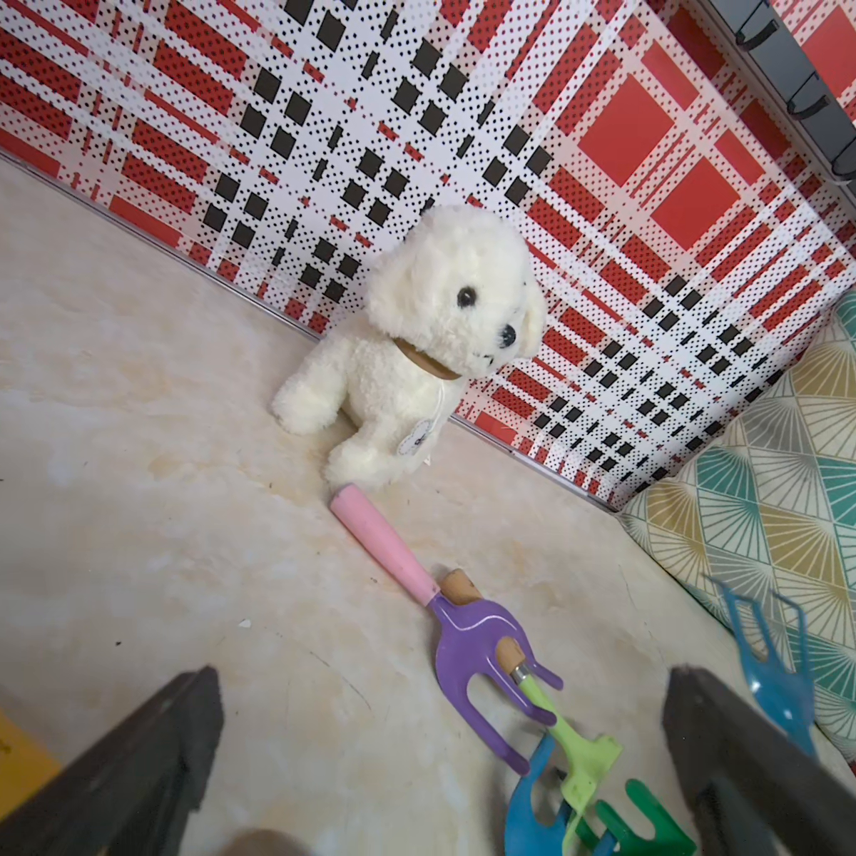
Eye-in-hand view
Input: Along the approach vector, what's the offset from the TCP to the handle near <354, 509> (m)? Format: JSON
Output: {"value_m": 0.230}
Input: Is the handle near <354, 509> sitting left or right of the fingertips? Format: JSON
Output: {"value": "left"}
